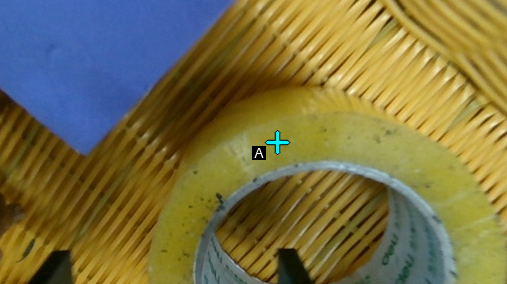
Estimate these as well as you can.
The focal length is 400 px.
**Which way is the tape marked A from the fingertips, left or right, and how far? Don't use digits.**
Thirty-two millimetres right

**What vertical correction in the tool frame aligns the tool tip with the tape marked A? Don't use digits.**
Fifty-seven millimetres up

